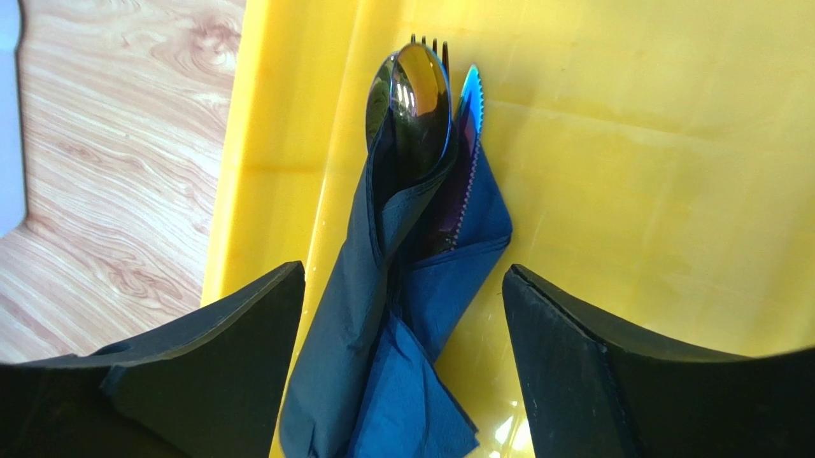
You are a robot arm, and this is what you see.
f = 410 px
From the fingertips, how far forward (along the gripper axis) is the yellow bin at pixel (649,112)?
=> Approximately 6.1 cm.
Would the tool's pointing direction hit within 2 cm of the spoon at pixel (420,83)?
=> nope
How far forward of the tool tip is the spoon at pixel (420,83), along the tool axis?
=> Around 6.9 cm forward.
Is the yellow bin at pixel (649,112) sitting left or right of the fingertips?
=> Pretty sure it's right.
